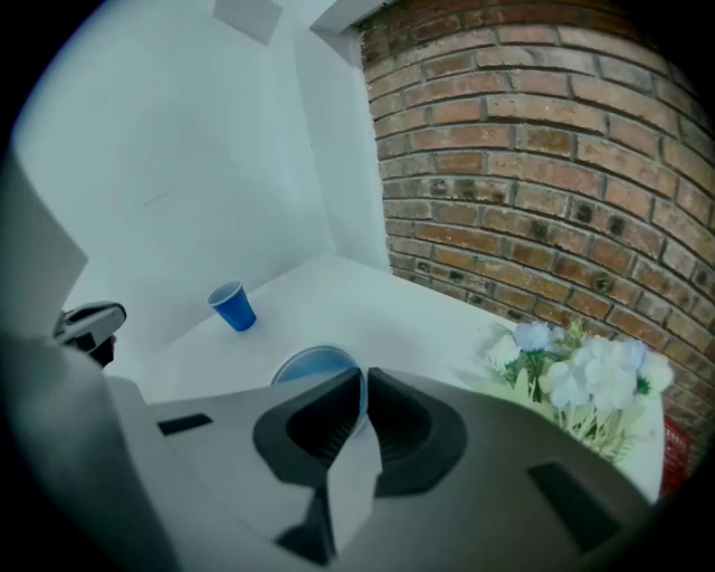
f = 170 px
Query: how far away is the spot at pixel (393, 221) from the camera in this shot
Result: 51.1 centimetres from the camera.
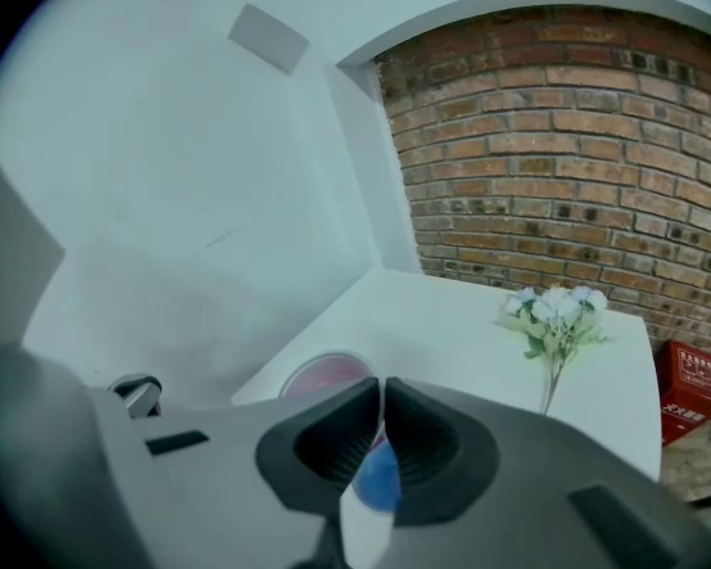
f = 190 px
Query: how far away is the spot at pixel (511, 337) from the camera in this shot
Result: 30.0 centimetres from the camera.
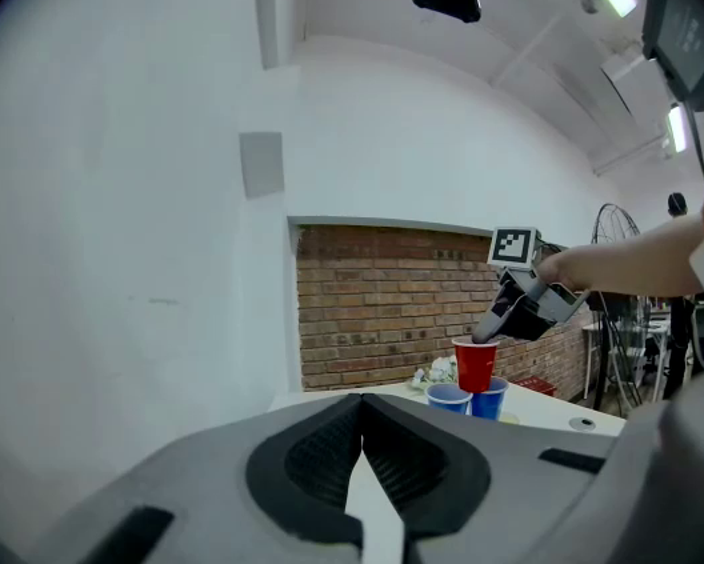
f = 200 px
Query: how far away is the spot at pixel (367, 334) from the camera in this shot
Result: 89.8 centimetres from the camera.
